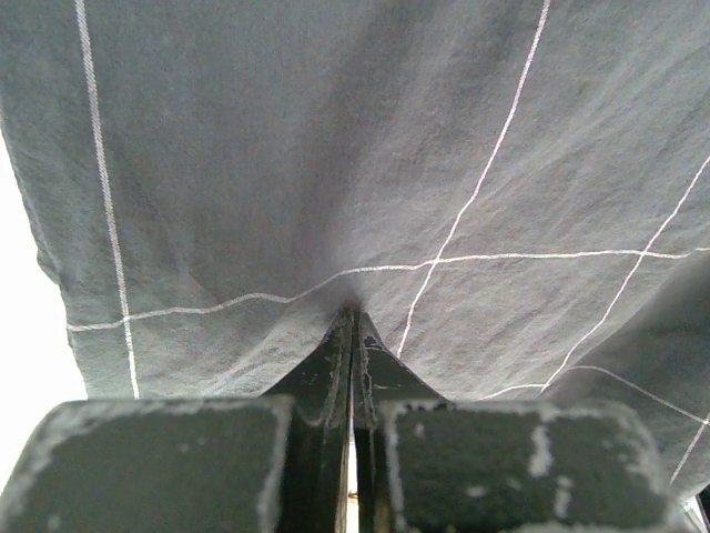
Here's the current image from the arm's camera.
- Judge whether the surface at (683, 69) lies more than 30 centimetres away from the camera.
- No
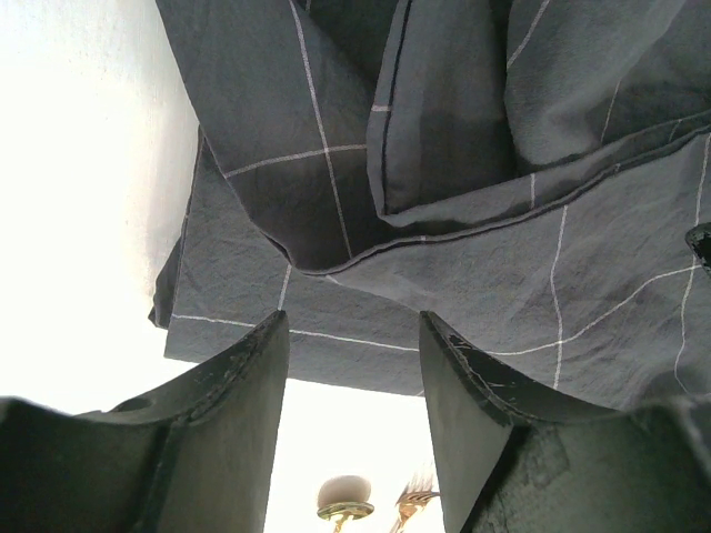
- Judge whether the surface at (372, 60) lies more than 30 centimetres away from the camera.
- No
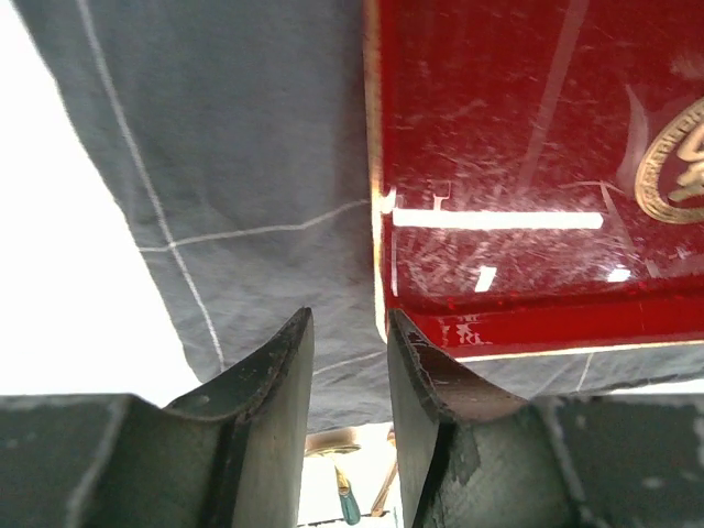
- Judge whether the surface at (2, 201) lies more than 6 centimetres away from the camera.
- Yes
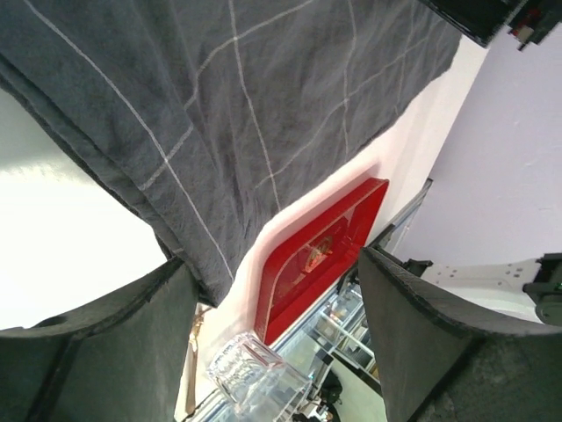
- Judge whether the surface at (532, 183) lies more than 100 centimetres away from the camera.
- No
